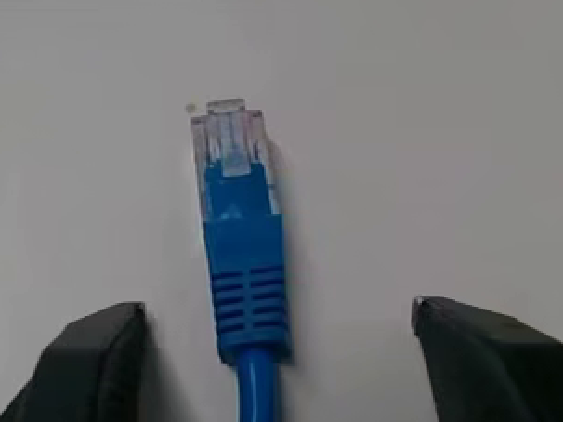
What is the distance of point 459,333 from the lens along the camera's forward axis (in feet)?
0.286

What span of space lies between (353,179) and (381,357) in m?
0.032

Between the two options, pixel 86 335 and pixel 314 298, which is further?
pixel 314 298

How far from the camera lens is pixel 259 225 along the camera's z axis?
10.7 centimetres

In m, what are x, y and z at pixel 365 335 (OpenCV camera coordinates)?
(0.012, 0.018, 0.106)

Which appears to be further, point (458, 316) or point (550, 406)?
point (458, 316)

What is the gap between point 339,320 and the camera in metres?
0.107

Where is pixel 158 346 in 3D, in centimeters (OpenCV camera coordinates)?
(-1.7, 1.9, 10.3)

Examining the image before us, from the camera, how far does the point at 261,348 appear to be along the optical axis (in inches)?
3.90

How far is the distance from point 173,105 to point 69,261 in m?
0.035

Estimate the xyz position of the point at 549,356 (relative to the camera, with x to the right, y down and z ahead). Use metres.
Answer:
(0.027, 0.015, 0.076)

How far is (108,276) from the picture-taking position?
108mm

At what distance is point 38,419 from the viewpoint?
6.6 centimetres

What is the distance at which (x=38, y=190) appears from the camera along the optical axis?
0.382 ft

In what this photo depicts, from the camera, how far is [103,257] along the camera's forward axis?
11.0cm

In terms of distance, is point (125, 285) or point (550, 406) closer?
point (550, 406)

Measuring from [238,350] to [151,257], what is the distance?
0.022 meters

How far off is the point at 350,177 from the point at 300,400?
0.040 meters

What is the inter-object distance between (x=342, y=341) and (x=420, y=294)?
1.4 centimetres

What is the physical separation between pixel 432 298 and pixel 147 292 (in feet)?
0.135

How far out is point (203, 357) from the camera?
0.335 ft
